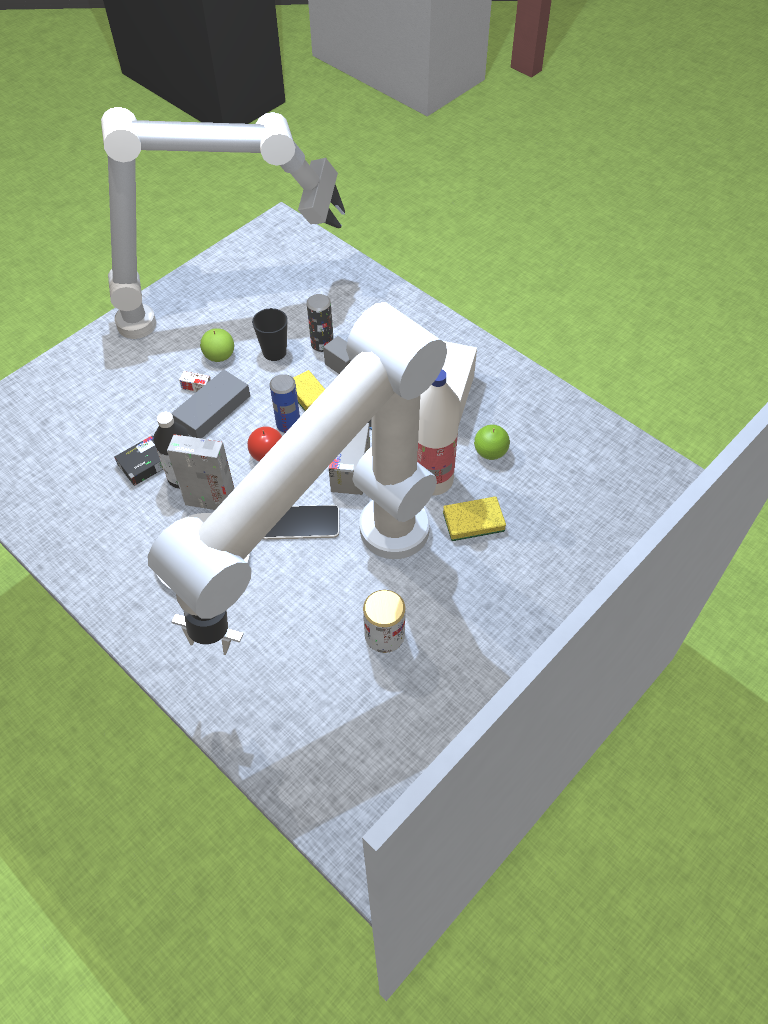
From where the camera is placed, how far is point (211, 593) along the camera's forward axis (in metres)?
1.309

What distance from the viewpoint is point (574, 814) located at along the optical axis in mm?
2214

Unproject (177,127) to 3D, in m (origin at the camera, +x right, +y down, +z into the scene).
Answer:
(-0.396, -0.737, 1.743)

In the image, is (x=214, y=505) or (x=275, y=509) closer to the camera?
(x=275, y=509)

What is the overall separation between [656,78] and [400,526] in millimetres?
3210

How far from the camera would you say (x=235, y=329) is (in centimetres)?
212.3

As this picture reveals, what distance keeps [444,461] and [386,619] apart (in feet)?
1.184

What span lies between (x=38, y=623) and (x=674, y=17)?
12.920 feet

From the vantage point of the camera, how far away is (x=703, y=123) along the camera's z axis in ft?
12.499

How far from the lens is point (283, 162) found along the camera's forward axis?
5.959 feet

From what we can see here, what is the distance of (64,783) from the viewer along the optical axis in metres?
2.270

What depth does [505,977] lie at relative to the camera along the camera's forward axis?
6.615 ft

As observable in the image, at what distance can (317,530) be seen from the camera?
1.796 meters

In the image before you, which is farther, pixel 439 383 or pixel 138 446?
pixel 138 446

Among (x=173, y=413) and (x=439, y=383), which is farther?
(x=173, y=413)

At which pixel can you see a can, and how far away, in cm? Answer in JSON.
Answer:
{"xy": [384, 621], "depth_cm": 156.8}

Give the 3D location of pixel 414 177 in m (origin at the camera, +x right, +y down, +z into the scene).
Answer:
(0.122, -1.333, 3.624)

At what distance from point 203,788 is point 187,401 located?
3.198 ft
